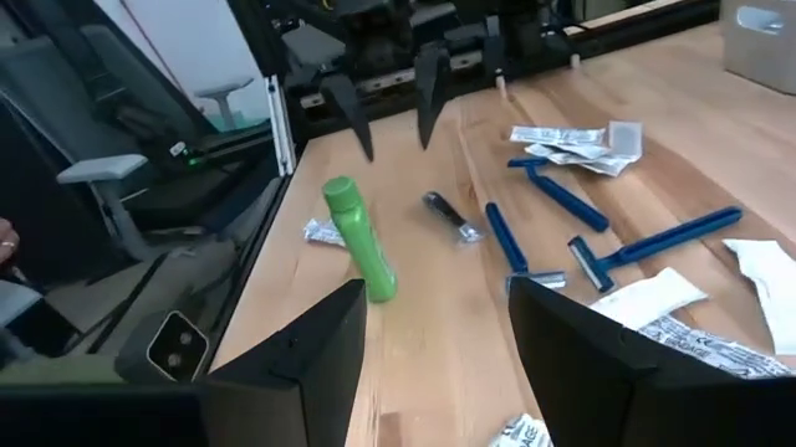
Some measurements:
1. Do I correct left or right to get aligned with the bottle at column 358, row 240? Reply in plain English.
The bottle at column 358, row 240 lies to the gripper's left.
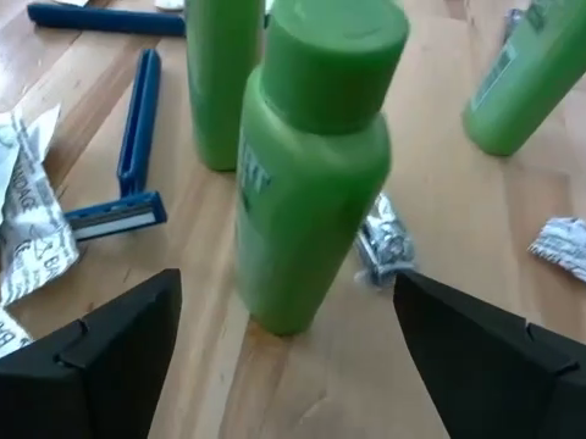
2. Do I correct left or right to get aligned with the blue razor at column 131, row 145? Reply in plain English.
The blue razor at column 131, row 145 lies to the gripper's left.
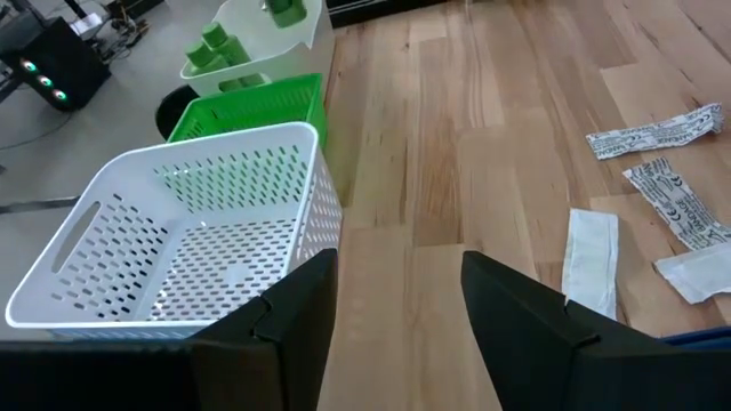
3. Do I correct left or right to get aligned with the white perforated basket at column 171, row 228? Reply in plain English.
The white perforated basket at column 171, row 228 lies to the gripper's left.
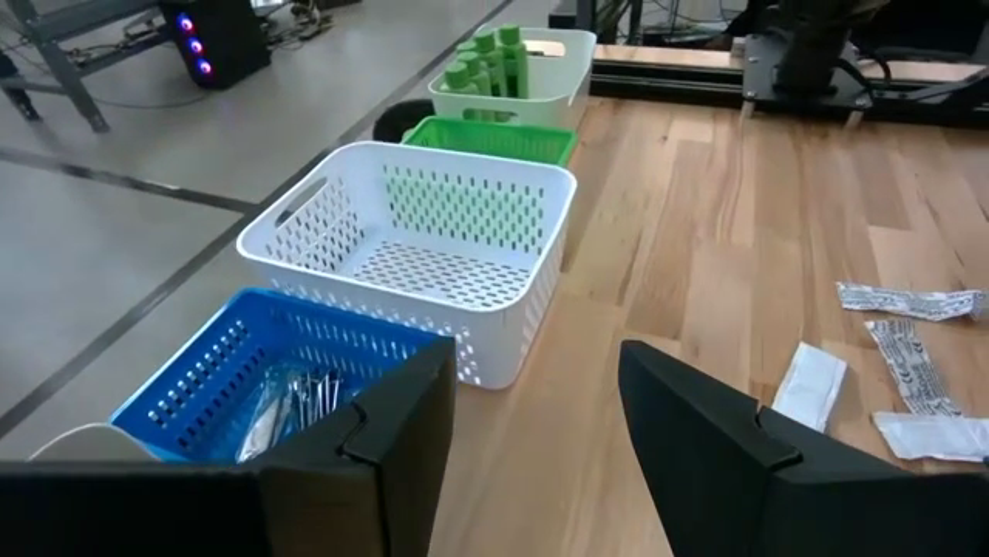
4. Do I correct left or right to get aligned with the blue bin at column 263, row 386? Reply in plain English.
The blue bin at column 263, row 386 lies to the gripper's left.
